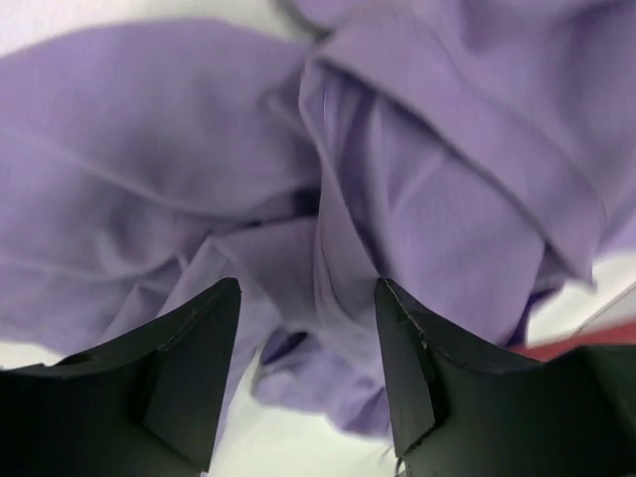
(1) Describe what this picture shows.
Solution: A crumpled piece of purple fabric lies on a pale surface, seen between the two dark fingers of a gripper, with a bit of something red at the right edge.
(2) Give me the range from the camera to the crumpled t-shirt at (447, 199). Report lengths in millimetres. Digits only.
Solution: 159
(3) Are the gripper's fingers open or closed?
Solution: Open
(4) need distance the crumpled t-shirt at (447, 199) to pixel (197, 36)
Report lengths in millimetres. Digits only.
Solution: 114
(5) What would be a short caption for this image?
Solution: Gripper over crumpled purple cloth
